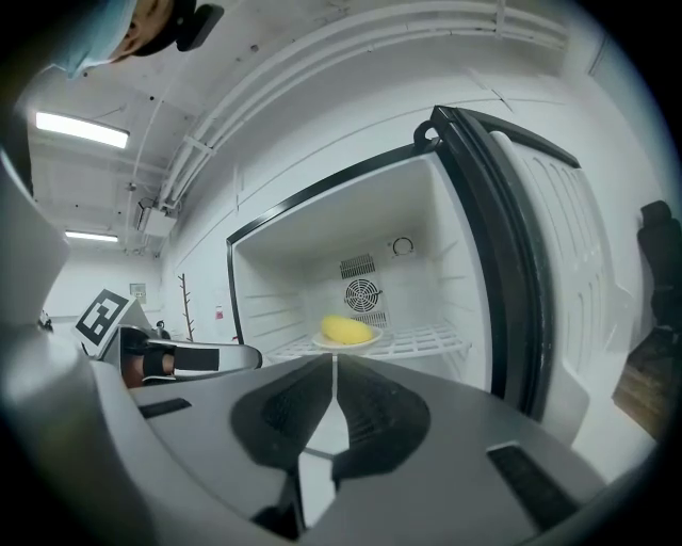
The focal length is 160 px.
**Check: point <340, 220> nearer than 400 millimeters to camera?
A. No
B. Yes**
B.

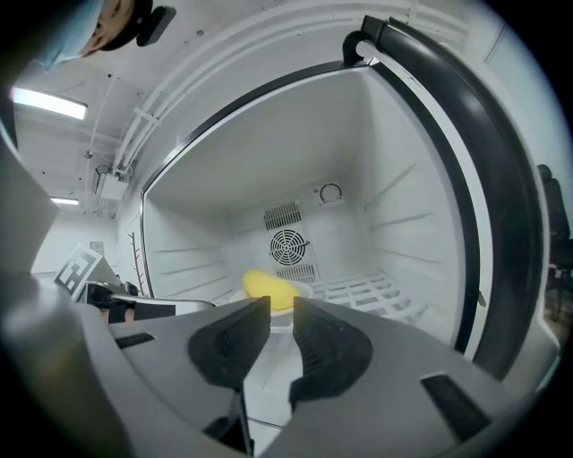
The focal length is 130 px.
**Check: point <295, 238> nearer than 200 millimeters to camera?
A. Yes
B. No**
B.

